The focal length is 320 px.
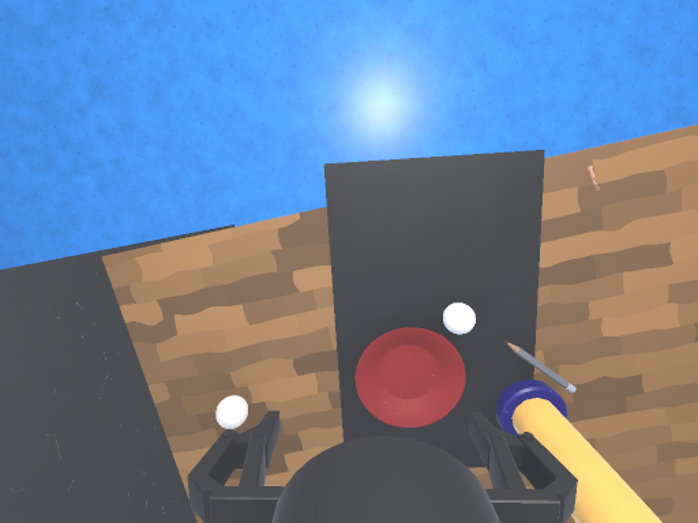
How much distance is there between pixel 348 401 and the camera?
18.29 inches

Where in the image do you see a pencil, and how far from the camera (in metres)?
[541,368], 0.437 metres

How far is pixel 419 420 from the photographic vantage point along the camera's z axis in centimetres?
44.7

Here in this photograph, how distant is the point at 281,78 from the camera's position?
98.3 centimetres

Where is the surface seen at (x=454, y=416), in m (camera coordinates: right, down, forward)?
(0.151, 0.222, 0.465)

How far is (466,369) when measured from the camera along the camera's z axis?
1.479 feet

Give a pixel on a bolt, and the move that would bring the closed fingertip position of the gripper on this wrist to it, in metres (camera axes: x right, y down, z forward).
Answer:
(593,177), offset (0.285, -0.193, 0.214)

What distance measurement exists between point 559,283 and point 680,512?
16.37 inches

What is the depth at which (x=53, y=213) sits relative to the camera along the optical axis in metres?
1.078

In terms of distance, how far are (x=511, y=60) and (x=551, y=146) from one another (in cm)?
28.1

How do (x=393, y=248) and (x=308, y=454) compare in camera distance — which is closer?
(x=393, y=248)

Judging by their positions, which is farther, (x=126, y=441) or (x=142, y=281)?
(x=126, y=441)

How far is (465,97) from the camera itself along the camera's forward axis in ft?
3.210

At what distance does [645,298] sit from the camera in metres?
0.427

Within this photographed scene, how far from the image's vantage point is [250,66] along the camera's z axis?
979 millimetres

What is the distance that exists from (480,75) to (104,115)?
1.163 meters

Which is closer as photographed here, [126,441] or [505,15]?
[126,441]

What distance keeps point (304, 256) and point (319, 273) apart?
29 mm

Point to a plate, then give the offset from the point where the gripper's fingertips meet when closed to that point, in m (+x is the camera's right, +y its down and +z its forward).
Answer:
[411, 377], offset (0.072, 0.072, 0.269)

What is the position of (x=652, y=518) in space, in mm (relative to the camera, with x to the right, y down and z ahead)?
(247, 210, 265)

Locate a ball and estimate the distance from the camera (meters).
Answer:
(458, 318), 0.398 meters
